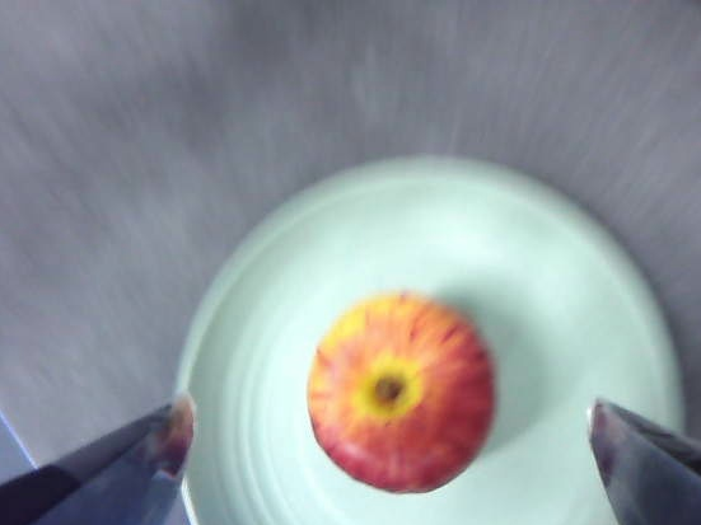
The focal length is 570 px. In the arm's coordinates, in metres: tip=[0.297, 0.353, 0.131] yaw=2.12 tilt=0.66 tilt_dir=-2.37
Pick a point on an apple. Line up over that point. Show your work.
Apple: pixel (401, 375)
Spot straight below the gripper: (417, 426)
Error right in the picture ≈ -0.005 m
Error up in the picture ≈ 0.016 m
Picture right, in the arm's axes = (cos(yaw), sin(yaw)) = (cos(2.12), sin(2.12)) = (-0.522, 0.853)
Picture up, in the arm's axes = (-sin(yaw), cos(yaw)) = (-0.853, -0.522)
Move = error right × picture right + error up × picture up = -0.005 × (-0.522, 0.853) + 0.016 × (-0.853, -0.522) = (-0.011, -0.013) m
New position = tip + move = (0.297, 0.353) + (-0.011, -0.013) = (0.286, 0.340) m
Distance to move = √((-0.011)² + (-0.013)²) = 0.017 m
Already lined up (within 0.02 m)? 0.017 < 0.02, so yes
